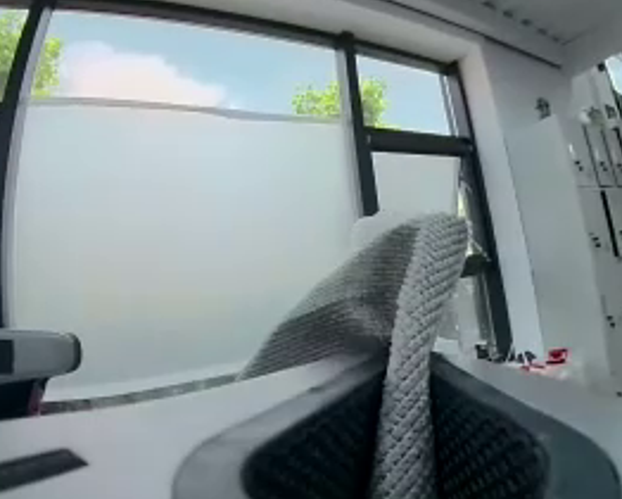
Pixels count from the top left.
<question>Camera-to-point (172, 260) range? Reply in plain English.</question>
<answer>161 cm or so.</answer>
<question>Of point (457, 79) and point (169, 162), which sits deeper in the scene? Reply in plain English.</question>
<answer>Point (457, 79) is more distant.</answer>
<question>Please tell me the depth of point (98, 3) as seen from the camera. Reply in plain English.</question>
<answer>Depth: 152 cm.</answer>
<question>Which of point (347, 224) or point (136, 371) is the shorter distance from the camera? Reply in plain English.</question>
<answer>It's point (136, 371).</answer>
<question>Can you tell how far point (271, 226) is from the camera? Reply in plain English.</question>
<answer>Somewhere near 179 cm.</answer>
